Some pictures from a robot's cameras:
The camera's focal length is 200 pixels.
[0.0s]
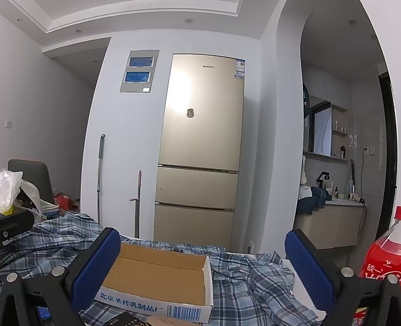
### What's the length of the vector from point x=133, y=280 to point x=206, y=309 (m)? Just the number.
0.17

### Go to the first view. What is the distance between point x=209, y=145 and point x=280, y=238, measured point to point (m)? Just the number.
0.87

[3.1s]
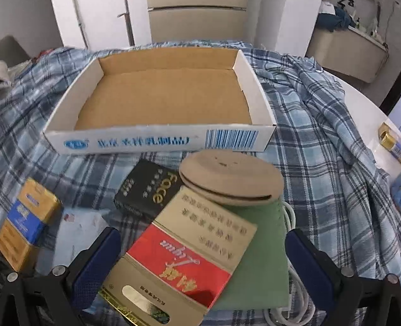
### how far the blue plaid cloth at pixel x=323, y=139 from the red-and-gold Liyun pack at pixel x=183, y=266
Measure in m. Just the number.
0.22

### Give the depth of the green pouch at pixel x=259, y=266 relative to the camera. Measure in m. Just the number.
0.12

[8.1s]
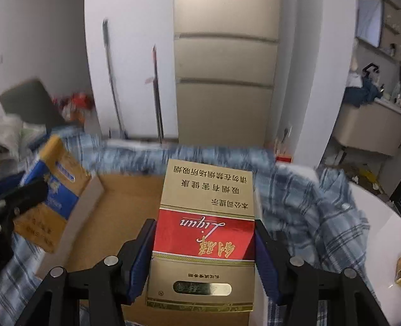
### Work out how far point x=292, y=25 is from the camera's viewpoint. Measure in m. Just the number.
1.07

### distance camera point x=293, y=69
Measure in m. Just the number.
1.20

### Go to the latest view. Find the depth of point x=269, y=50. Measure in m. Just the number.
0.81

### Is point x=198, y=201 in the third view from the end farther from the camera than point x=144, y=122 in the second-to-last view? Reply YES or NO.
YES

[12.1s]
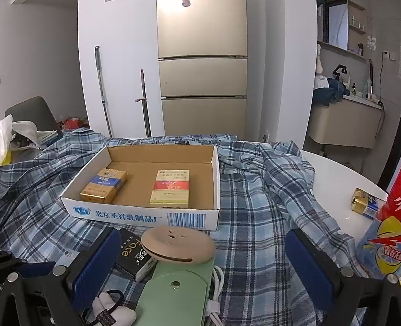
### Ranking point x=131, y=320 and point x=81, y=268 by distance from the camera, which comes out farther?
point x=131, y=320

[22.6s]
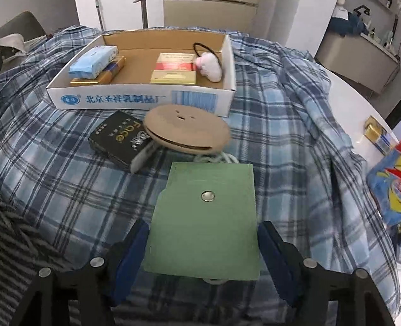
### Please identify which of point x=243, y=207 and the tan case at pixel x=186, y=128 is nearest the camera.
point x=243, y=207

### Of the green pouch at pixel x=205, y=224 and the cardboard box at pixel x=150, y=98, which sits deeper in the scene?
cardboard box

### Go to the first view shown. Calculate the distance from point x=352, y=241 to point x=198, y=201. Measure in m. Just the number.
1.49

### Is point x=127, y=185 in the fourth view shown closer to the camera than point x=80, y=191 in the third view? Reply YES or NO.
NO

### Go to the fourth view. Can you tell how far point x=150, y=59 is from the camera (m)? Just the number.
1.45

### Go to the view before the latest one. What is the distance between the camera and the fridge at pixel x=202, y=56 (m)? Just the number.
1.01

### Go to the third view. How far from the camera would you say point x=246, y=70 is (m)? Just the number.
0.89

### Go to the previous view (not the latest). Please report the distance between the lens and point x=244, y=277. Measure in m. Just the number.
0.19

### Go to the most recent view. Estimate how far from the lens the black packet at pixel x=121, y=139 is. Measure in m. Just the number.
0.17

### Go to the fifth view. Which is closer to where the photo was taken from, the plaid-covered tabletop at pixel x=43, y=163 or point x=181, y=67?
plaid-covered tabletop at pixel x=43, y=163

